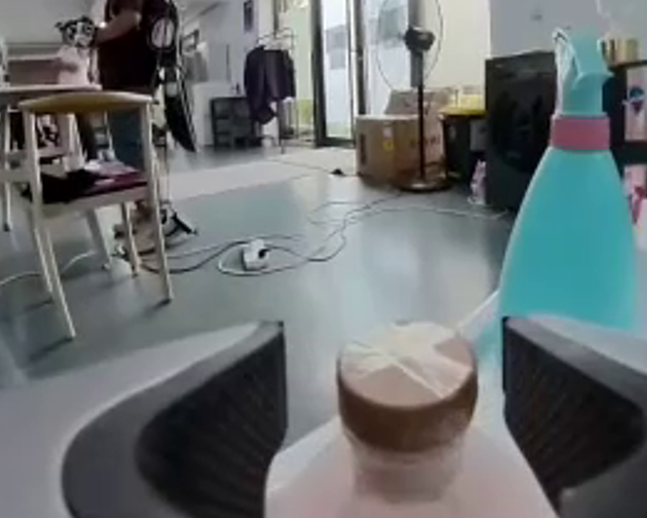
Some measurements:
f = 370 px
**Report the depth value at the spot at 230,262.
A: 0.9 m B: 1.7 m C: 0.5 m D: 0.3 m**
B

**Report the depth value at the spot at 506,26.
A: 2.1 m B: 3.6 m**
A

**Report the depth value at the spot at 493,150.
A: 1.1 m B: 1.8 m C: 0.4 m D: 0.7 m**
B

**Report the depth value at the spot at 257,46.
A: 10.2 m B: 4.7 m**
B

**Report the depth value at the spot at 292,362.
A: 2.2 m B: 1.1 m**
B

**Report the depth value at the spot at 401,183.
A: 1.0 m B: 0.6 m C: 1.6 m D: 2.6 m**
D

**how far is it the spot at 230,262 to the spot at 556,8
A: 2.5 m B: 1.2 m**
A

